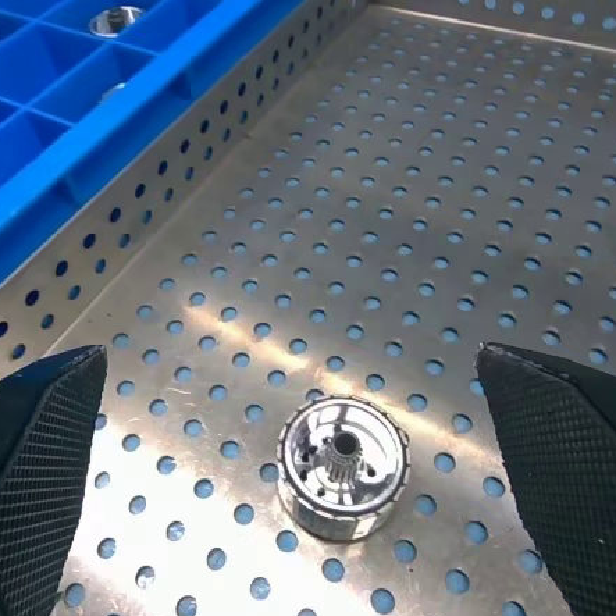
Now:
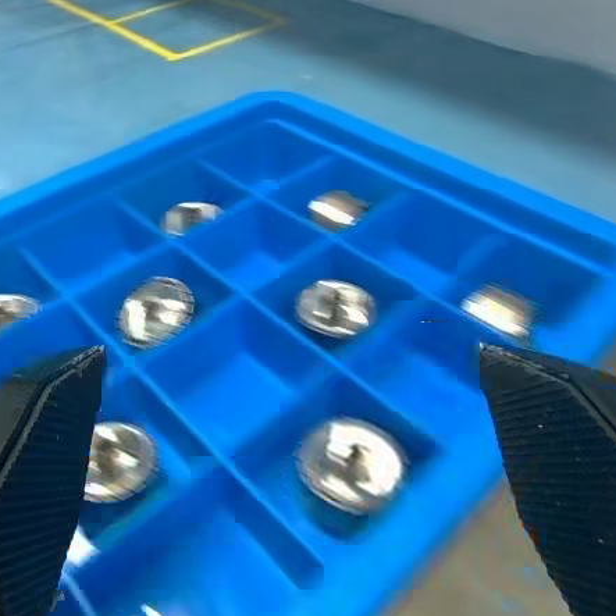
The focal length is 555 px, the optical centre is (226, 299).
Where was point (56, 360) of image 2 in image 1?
on the gripper
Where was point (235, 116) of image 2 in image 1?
out of view
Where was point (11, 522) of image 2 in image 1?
on the gripper
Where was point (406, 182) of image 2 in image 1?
out of view
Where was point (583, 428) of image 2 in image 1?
on the gripper
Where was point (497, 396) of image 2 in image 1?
on the gripper
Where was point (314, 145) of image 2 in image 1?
out of view
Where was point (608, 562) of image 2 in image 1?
on the gripper
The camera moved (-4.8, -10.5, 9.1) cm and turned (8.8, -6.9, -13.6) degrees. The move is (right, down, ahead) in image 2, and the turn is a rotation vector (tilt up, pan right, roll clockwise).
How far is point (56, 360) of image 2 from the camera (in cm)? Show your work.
Match in image 1: it moves with the camera, so can't triangulate
Estimated depth ≈ 9.0 cm
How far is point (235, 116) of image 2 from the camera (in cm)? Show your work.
Match in image 1: out of view, so can't triangulate
Estimated depth ≈ 33.2 cm
